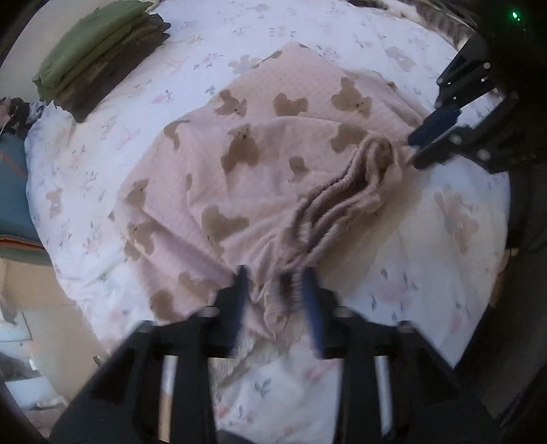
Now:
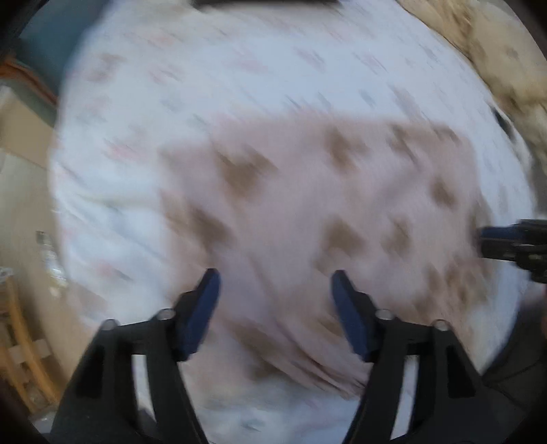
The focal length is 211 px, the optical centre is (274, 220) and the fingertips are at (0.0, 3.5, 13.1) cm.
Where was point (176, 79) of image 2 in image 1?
[96, 179]
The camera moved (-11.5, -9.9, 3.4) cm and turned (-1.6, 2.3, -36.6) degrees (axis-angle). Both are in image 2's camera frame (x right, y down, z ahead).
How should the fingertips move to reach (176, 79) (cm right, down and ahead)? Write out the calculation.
In image 1: (96, 179)
Lens distortion: too large to triangulate
Depth by eye ≈ 18.2 cm
Right of the camera ≈ -11.3 cm
Down from the camera ≈ -16.2 cm
From the fingertips = (right, down, depth) − fingertips = (-11.3, -16.2, 18.2) − (0.0, 3.5, 13.1) = (-11.3, -19.7, 5.1) cm
Between the fingers? no
